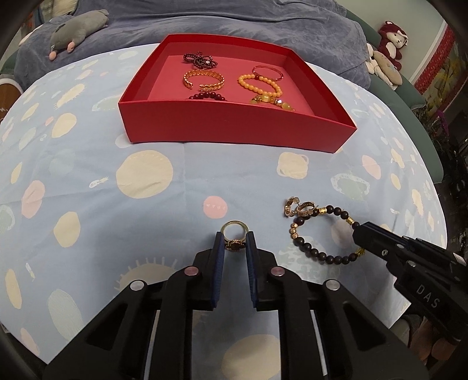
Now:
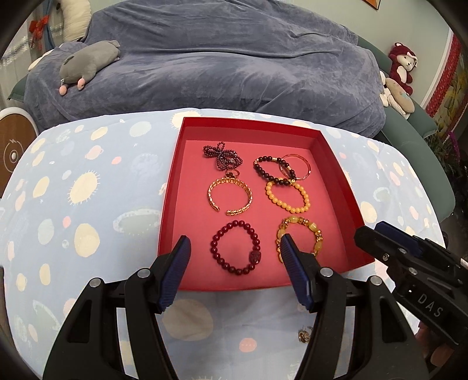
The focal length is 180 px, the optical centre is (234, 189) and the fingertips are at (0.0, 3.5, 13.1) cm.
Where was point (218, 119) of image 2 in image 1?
[198, 35]
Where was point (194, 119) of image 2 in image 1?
[177, 36]
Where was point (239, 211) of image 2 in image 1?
[211, 85]
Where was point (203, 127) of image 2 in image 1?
[185, 42]
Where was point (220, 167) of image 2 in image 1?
[197, 66]
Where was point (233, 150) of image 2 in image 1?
[210, 56]
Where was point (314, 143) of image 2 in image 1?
[287, 60]
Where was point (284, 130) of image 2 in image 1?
[259, 46]
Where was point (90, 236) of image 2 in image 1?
[68, 120]
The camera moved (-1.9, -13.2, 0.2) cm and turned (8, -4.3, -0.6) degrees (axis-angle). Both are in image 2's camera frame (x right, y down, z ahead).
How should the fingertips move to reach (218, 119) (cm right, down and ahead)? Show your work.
In image 1: (198, 35)
Lens distortion: too large to triangulate
Depth by eye ≈ 26.8 cm
Right of the camera ≈ -2.5 cm
Down from the camera ≈ -11.2 cm
Offset = (right, down, depth) − fingertips = (-2.5, -11.2, 26.8) − (0.0, 3.5, 13.1) = (-2.5, -14.7, 13.7) cm
Is that point where the fingertips would close? no
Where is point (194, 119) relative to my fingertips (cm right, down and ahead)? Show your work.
In image 1: (177, 36)
Lens distortion: too large to triangulate
Depth by eye ≈ 26.3 cm
Right of the camera ≈ -6.3 cm
Down from the camera ≈ -11.1 cm
Offset = (right, down, depth) − fingertips = (-6.3, -11.1, 26.3) − (0.0, 3.5, 13.1) = (-6.3, -14.6, 13.2) cm
Is that point where the fingertips would close? no
